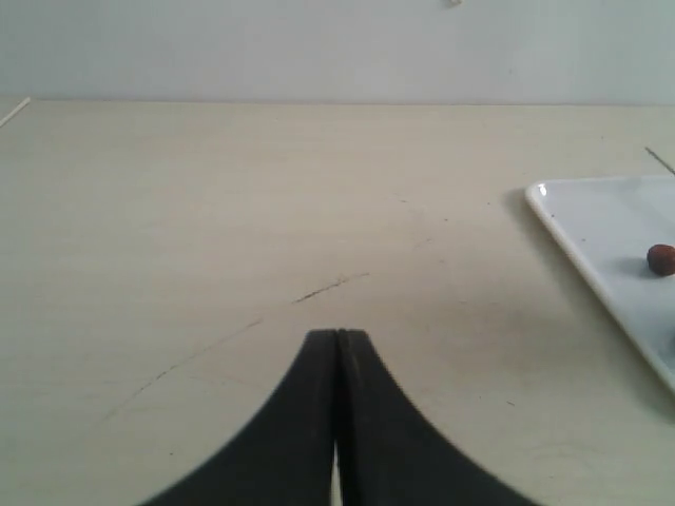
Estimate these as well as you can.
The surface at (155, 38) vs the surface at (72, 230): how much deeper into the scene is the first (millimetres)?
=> Measured from the camera, the surface at (155, 38) sits behind the surface at (72, 230) by 174 millimetres.
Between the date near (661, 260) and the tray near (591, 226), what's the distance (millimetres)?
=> From the date near (661, 260) to the tray near (591, 226) it is 68 millimetres.
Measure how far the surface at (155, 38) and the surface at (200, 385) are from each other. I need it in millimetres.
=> A string stretched from the surface at (155, 38) to the surface at (200, 385) would measure 454 millimetres.
